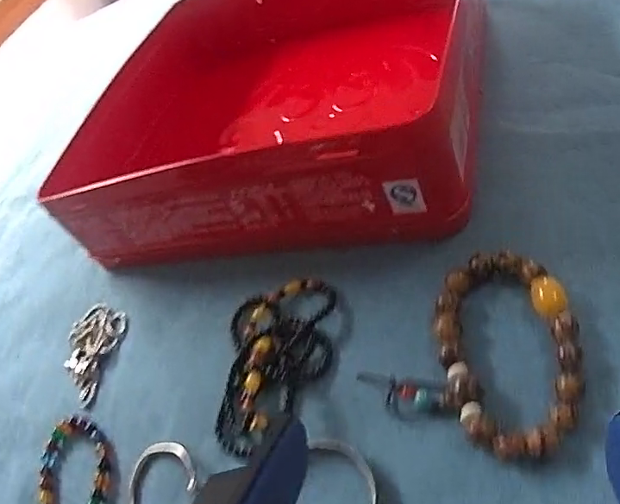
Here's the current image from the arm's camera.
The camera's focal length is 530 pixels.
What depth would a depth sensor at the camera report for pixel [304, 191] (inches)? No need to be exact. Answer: 9
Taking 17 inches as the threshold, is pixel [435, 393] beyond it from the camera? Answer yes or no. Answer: no
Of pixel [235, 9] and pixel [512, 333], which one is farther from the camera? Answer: pixel [235, 9]
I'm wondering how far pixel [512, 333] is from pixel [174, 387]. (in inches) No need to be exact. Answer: 6
